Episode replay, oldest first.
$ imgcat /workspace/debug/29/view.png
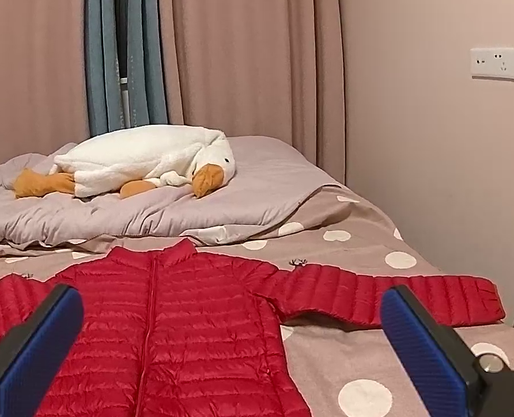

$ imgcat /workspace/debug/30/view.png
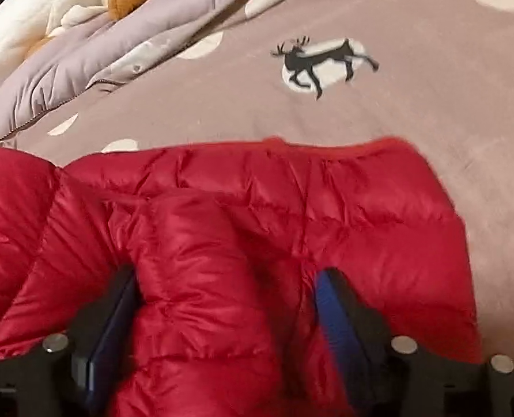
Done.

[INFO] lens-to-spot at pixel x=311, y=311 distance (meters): 0.116
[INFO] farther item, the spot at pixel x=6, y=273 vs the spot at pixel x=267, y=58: spot at pixel x=267, y=58
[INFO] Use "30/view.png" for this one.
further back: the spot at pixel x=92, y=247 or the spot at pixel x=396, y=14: spot at pixel x=396, y=14
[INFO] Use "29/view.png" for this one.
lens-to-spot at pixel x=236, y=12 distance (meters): 1.460
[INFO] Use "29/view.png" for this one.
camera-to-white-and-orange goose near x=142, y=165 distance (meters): 1.002
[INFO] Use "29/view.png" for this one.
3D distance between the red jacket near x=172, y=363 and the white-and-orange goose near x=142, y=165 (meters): 0.702
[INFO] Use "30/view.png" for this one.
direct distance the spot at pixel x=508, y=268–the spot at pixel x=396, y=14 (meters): 0.239
